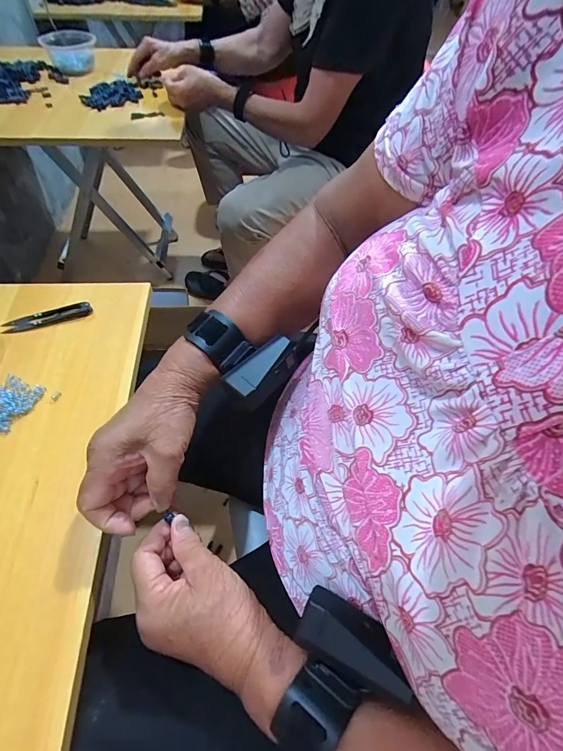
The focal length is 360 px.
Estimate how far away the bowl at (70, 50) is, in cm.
91.5
